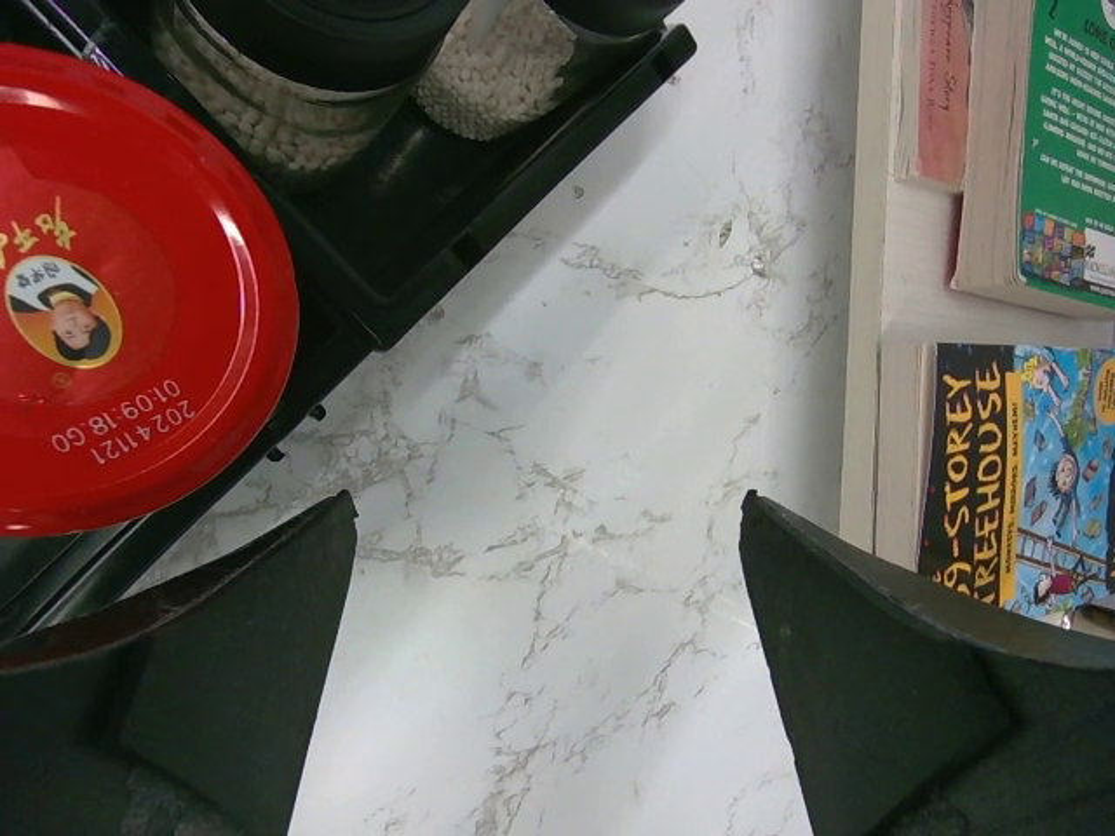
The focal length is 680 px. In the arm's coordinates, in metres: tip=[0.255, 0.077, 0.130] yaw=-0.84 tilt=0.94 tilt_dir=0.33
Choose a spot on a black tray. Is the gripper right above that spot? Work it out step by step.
Black tray: at (377, 239)
Spot straight below the gripper: (397, 467)
Gap right in the picture ≈ -0.008 m
Gap up in the picture ≈ 0.082 m
Picture right, in the arm's axes = (cos(yaw), sin(yaw)) = (cos(-0.84), sin(-0.84)) = (0.667, -0.745)
Picture up, in the arm's axes = (-sin(yaw), cos(yaw)) = (0.745, 0.667)
Move = gap right · picture right + gap up · picture up = -0.008 · (0.667, -0.745) + 0.082 · (0.745, 0.667) = (0.056, 0.061) m
New position = tip + move = (0.255, 0.077) + (0.056, 0.061) = (0.311, 0.138) m
Length of the move = √(0.056² + 0.061²) = 0.083 m
Lined up (within 0.02 m)? 0.083 ≥ 0.02, so no
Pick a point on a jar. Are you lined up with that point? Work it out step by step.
Jar: at (513, 60)
Spot straight below the gripper: (397, 467)
Gap right in the picture ≈ 0.019 m
Gap up in the picture ≈ 0.126 m
Picture right, in the arm's axes = (cos(yaw), sin(yaw)) = (cos(-0.84), sin(-0.84)) = (0.667, -0.745)
Picture up, in the arm's axes = (-sin(yaw), cos(yaw)) = (0.745, 0.667)
Move = gap right · picture right + gap up · picture up = 0.019 · (0.667, -0.745) + 0.126 · (0.745, 0.667) = (0.107, 0.070) m
New position = tip + move = (0.255, 0.077) + (0.107, 0.070) = (0.362, 0.147) m
Length of the move = √(0.107² + 0.070²) = 0.128 m
Lined up (within 0.02 m)? 0.128 ≥ 0.02, so no
